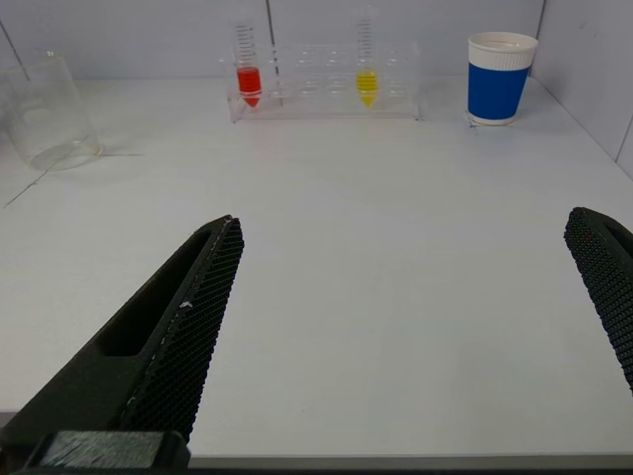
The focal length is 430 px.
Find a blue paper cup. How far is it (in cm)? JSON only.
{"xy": [501, 51], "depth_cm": 45.5}
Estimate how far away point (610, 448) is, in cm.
20.9
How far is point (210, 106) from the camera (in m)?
0.57
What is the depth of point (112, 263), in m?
0.32
